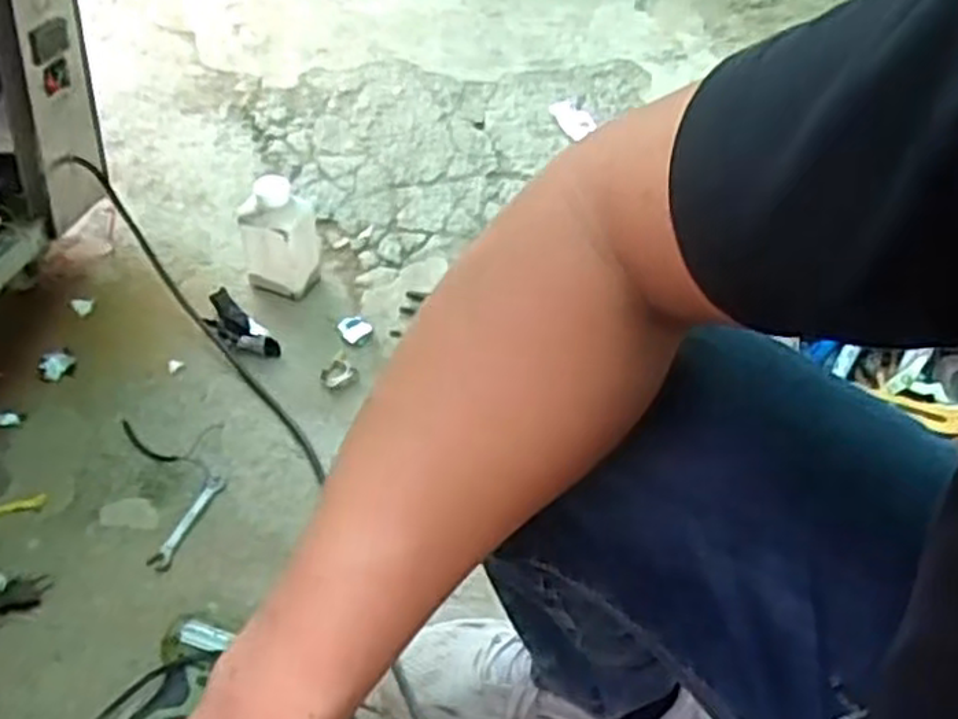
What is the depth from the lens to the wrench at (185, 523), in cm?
94.7
